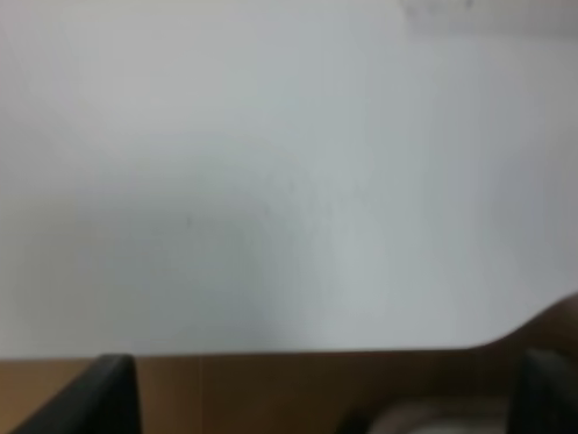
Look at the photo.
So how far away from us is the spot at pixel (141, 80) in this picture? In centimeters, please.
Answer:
32.5 centimeters
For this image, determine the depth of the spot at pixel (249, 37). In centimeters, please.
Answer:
32.4 centimeters
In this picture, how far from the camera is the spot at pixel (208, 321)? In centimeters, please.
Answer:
32.0 centimeters
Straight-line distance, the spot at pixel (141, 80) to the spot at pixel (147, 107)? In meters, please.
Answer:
0.012 meters
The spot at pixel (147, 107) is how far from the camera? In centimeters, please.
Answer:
32.4 centimeters
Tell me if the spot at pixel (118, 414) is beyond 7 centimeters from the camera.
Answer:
yes
